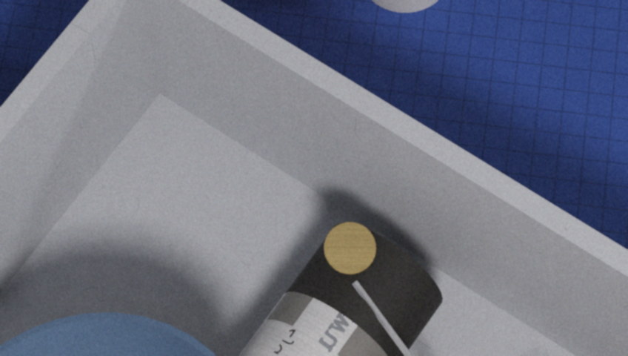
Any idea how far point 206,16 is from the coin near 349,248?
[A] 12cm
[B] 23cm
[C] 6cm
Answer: [A]
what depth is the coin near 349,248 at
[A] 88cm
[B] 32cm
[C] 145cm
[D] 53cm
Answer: [A]
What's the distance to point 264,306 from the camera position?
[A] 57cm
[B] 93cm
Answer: [B]
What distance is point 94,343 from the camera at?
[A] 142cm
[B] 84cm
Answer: [B]
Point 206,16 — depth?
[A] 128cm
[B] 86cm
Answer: [B]
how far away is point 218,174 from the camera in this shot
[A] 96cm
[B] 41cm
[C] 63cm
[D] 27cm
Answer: [A]
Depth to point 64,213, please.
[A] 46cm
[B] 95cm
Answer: [B]
